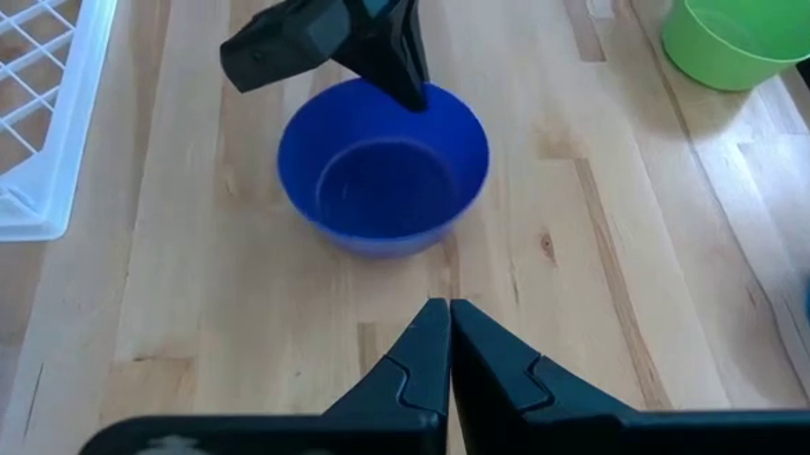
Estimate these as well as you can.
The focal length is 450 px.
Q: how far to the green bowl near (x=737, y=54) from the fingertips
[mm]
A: The green bowl near (x=737, y=54) is located 363 mm from the end effector's fingertips.
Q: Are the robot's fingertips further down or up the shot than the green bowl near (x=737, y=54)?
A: The robot's fingertips are further down in the shot.
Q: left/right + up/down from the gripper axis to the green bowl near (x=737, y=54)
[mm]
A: The in-plane displacement from the gripper axis to the green bowl near (x=737, y=54) amounts to 231 mm right and 73 mm up.
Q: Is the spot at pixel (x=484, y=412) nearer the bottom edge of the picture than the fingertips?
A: Yes.
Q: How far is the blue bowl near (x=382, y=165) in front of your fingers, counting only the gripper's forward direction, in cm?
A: In the pointing direction, the distance still to close between the jaws and the blue bowl near (x=382, y=165) is 19.9 cm.
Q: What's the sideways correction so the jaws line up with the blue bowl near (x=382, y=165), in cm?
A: Seen from the wrist camera, the blue bowl near (x=382, y=165) is offset from the fingertips by 3.2 cm left.
